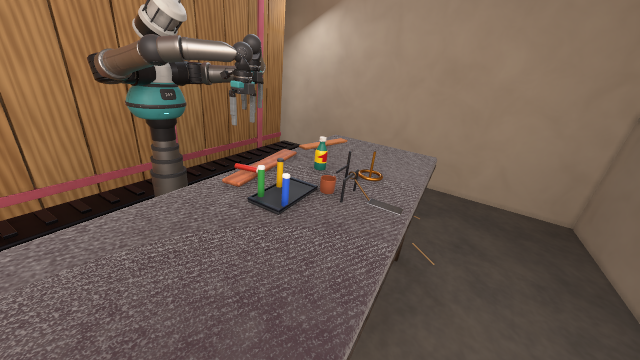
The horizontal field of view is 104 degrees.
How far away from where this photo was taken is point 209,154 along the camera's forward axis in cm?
256.5

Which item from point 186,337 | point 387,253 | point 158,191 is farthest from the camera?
point 158,191

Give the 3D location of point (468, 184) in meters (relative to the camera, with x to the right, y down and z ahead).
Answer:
(1.706, 0.052, 2.891)

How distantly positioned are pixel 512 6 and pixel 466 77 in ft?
2.116

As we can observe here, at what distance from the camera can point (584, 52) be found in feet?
7.030

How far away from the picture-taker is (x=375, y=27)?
2.874 m

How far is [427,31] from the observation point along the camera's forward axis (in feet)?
8.671

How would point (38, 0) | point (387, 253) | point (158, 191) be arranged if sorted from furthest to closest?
1. point (38, 0)
2. point (158, 191)
3. point (387, 253)

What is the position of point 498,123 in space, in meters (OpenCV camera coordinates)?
(1.832, -0.580, 2.582)

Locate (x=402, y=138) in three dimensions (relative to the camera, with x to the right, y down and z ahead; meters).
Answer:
(1.016, -0.511, 3.099)

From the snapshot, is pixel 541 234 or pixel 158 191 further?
pixel 541 234

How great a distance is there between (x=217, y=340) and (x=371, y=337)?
3.586 feet

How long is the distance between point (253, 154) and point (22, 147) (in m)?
1.670

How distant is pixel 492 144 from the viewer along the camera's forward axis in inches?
104.81

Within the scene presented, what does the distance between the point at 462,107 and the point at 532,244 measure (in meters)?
1.467

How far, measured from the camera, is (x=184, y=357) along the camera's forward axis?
0.384 m

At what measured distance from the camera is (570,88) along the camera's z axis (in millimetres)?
2249

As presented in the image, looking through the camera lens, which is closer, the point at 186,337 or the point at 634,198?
the point at 186,337

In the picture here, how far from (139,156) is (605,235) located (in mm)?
3823

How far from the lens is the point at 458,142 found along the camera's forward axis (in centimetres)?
281.3

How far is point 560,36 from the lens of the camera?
2.183m

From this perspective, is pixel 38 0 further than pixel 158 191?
Yes

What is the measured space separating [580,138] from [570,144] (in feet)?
0.267
